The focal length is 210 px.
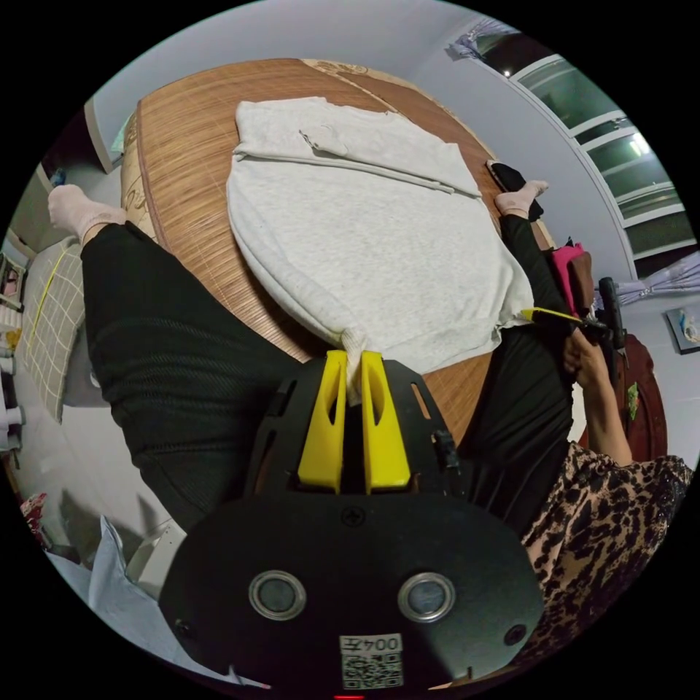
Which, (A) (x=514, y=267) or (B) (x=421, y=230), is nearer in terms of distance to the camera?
(B) (x=421, y=230)

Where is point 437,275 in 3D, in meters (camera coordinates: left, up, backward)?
(-0.170, 0.167, -0.378)

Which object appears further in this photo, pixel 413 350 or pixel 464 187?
pixel 464 187

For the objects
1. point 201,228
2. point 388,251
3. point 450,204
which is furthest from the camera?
point 450,204

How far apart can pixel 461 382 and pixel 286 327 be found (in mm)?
348

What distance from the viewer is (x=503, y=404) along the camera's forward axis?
1.241ft

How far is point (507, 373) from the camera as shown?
401 mm

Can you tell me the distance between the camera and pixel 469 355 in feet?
1.300

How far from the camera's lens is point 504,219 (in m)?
0.536

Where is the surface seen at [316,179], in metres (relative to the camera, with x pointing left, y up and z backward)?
(0.072, 0.339, -0.301)

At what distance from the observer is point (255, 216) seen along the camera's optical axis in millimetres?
246

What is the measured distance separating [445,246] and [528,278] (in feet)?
1.106

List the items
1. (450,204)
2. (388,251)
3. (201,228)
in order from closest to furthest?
(201,228), (388,251), (450,204)

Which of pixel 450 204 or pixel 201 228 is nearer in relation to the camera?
pixel 201 228

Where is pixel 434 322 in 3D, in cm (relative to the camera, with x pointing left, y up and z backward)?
(-14.8, 6.4, -35.6)

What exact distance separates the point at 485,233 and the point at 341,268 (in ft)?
1.681

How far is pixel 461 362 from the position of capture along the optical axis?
1.293 feet

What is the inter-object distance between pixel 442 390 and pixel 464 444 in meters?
0.146

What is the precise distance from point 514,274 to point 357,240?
49.0 cm

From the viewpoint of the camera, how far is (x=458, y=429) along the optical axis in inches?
14.98

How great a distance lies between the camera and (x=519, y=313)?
414mm

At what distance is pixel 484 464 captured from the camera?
1.127ft

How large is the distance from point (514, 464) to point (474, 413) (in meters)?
0.145
